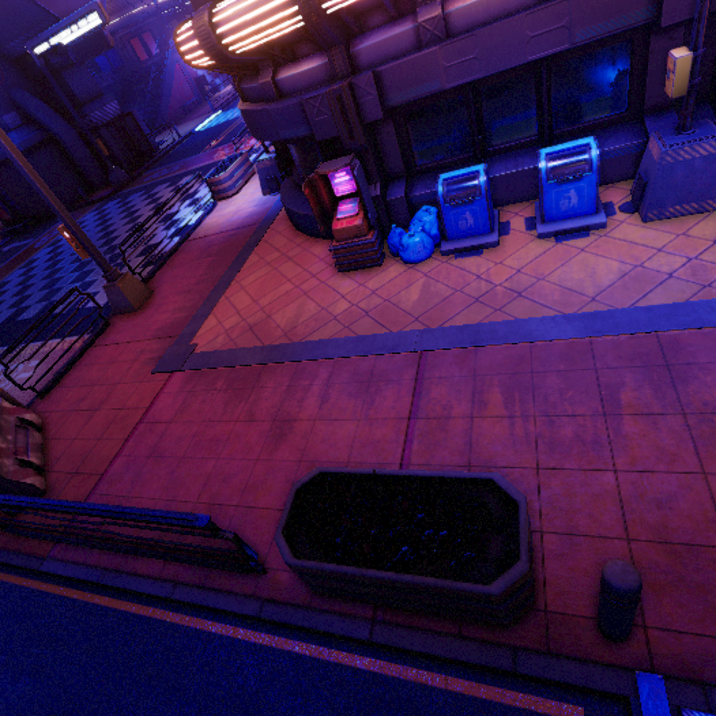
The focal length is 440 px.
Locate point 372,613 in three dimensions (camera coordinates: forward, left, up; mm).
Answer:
(4170, -127, -2460)

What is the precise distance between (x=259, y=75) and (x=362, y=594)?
9.70 metres

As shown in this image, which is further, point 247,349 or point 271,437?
point 247,349

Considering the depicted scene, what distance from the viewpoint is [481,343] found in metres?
6.30

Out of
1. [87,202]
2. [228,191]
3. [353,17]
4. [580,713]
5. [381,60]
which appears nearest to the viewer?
[580,713]

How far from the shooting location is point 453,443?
5271 mm

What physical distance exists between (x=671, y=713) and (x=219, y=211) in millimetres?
15674

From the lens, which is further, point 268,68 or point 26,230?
point 26,230

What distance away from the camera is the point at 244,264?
11018 mm

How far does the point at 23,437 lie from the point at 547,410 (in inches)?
348

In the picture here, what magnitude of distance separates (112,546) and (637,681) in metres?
5.85

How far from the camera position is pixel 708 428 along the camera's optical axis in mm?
4497

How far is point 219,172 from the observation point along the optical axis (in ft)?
51.3

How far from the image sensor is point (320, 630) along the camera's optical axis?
4.20m

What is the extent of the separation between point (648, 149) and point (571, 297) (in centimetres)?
287

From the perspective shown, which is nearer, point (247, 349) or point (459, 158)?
point (247, 349)

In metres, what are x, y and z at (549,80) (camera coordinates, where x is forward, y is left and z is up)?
(7.75, -3.26, 4.75)

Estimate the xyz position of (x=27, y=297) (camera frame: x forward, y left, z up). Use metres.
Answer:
(16.03, 12.66, 2.32)

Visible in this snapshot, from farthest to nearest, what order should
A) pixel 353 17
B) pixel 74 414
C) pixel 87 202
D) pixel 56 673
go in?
pixel 87 202
pixel 74 414
pixel 353 17
pixel 56 673

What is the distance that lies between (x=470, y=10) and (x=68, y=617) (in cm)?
1056

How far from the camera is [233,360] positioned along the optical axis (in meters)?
8.02

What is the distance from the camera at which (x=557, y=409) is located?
5174 mm

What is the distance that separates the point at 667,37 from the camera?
22.9ft
